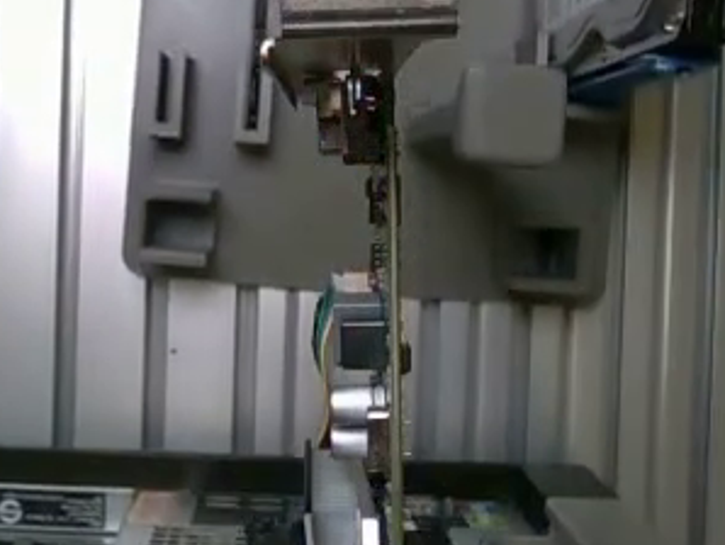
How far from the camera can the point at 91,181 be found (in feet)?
1.337

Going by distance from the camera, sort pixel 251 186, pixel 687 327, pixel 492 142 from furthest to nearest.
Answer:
1. pixel 687 327
2. pixel 251 186
3. pixel 492 142

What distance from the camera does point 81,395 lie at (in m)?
0.416

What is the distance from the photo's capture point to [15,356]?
411mm

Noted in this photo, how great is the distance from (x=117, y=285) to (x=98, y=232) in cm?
2.5

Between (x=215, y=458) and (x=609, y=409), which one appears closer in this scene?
(x=215, y=458)

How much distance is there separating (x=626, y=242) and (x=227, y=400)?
0.617 feet

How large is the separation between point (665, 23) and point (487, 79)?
54 millimetres

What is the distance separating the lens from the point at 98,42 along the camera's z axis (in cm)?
40.2

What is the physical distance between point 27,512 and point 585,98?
28.4cm

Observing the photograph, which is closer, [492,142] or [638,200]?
[492,142]

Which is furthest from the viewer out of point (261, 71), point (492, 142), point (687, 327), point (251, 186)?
point (687, 327)

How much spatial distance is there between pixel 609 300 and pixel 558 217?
4.5cm

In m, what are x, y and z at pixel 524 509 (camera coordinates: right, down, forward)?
(0.064, 0.095, 0.400)

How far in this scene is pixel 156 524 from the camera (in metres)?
0.369

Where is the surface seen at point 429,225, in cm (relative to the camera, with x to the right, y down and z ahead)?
(2.8, -2.1, 41.8)

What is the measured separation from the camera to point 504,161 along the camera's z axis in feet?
0.908

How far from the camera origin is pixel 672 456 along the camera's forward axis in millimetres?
441

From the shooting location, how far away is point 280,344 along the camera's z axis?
42.3 cm

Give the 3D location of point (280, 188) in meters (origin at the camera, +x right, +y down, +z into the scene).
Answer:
(-0.035, -0.036, 0.411)

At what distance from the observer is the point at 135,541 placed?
1.150ft

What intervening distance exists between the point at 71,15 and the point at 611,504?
11.64 inches

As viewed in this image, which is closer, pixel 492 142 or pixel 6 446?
pixel 492 142
